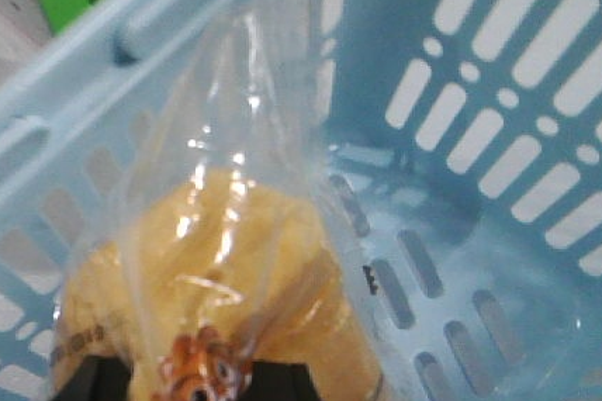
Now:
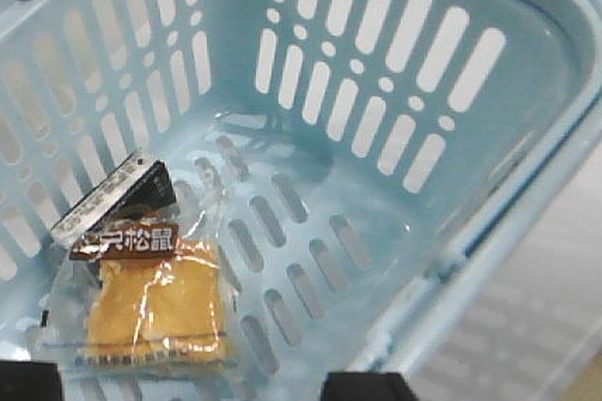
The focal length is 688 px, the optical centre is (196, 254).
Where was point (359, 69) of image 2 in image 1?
[549, 129]
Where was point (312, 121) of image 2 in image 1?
[460, 171]
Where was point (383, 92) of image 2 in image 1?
[580, 161]
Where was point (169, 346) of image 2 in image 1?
out of view
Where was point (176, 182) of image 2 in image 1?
hidden
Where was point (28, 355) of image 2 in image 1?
out of view
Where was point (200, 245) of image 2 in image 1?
hidden
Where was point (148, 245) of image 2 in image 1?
hidden
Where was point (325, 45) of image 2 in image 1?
[504, 93]
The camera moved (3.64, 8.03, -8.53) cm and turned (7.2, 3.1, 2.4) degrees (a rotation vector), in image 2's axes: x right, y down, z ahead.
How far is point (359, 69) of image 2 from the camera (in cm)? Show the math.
In image 1: (549, 129)
Lens distortion: small
Corrected for the turn = (549, 129) rotated by (-7.2, -3.1, -2.4) degrees = (495, 206)
Disparity in y = 206 - 69 = 137 px
Pixels from centre = 206 - 254 = -48 px
Depth = (focal length * move down - pixels from centre * move ahead) / disparity = (688 * 8.03 - (-48) * (-8.53)) / 137 = (5524.64 - 409.44) / 137 = 5115.2 / 137 = 37.3 cm
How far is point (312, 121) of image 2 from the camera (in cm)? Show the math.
In image 1: (460, 171)
Lens distortion: small
Corrected for the turn = (460, 171) rotated by (-7.2, -3.1, -2.4) degrees = (414, 249)
Disparity in y = 249 - 121 = 128 px
Pixels from centre = 249 - 254 = -5 px
Depth = (focal length * move down - pixels from centre * move ahead) / disparity = (688 * 8.03 - (-5) * (-8.53)) / 128 = (5524.64 - 42.65) / 128 = 5481.99 / 128 = 42.8 cm
